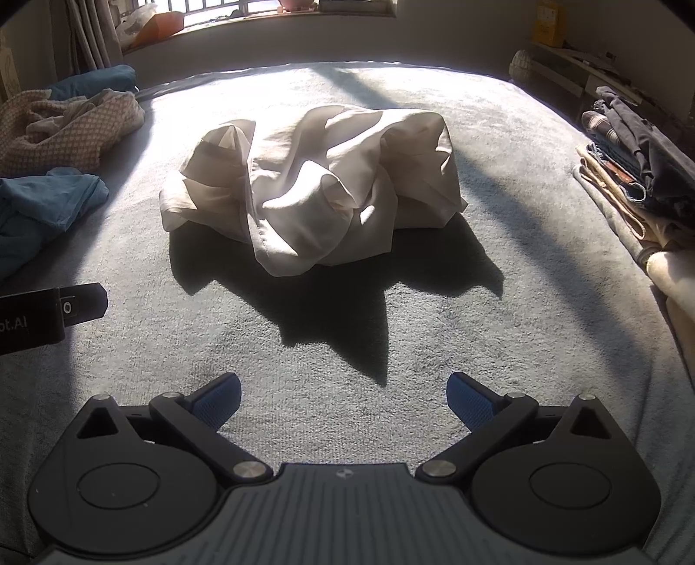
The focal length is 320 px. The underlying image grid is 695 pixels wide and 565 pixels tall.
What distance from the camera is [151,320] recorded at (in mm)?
252

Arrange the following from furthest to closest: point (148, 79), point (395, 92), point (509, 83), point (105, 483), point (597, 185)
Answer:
point (148, 79)
point (509, 83)
point (395, 92)
point (597, 185)
point (105, 483)

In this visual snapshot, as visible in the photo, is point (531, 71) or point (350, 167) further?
point (531, 71)

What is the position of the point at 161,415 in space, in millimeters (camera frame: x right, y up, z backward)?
(-49, -31, -73)

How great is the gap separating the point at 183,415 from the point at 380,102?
2.047 feet

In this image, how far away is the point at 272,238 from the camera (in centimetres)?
25.5

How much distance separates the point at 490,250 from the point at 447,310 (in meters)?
0.10

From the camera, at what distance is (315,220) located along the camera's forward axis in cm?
24.7

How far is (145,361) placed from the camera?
22.9cm

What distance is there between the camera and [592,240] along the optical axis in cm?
32.7

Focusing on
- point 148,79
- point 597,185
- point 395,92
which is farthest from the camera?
point 148,79

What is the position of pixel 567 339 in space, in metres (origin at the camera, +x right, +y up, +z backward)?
(0.202, -0.037, -0.246)

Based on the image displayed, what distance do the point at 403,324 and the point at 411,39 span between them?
5.021 feet

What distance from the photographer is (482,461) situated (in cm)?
6.1

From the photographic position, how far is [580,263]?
30.3 centimetres

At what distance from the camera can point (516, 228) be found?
330 mm

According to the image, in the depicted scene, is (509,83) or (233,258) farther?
(509,83)

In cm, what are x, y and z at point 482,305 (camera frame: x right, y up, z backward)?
(12.0, -0.5, -26.8)

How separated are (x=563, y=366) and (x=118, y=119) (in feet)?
2.56

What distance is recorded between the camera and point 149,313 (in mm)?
257

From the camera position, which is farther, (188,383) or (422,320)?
(422,320)

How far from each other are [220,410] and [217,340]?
145 millimetres

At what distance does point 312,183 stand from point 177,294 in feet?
0.51
